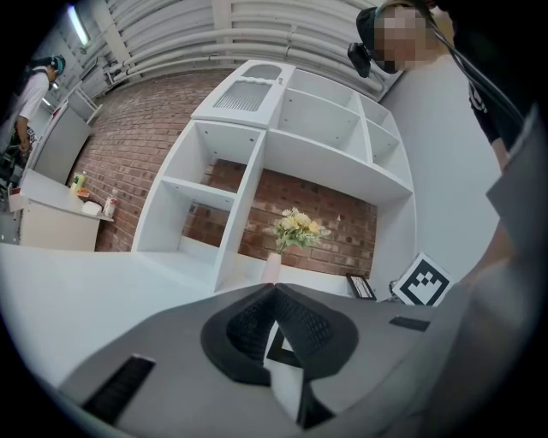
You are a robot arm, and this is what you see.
[request] How far into the scene is pixel (355, 203), counting from the camera? Roughly is fine. Reply in plain English.
[reply] 71 cm, roughly.
[request] What's the z-distance of pixel (164, 196) from the camera? Roughly is fine. Reply in plain English.
[reply] 34 cm, roughly.
[request] From this vantage point, how far off is pixel (339, 213)? Roughly is fine. Reply in plain English.
[reply] It's 69 cm away.
[request] In this picture, how far from the camera is pixel (194, 270)? Roughly is fine. Reply in plain English.
[reply] 34 cm.
[request] distance camera pixel (263, 214)
Roughly is fine. Reply in plain English.
[reply] Around 63 cm.
[request] Give me the depth of pixel (163, 159). Roughly is fine. Reply in plain English.
[reply] 62 cm.
[request] Let me know the depth of pixel (250, 116). Roughly is fine. Reply in plain English.
[reply] Its depth is about 36 cm.
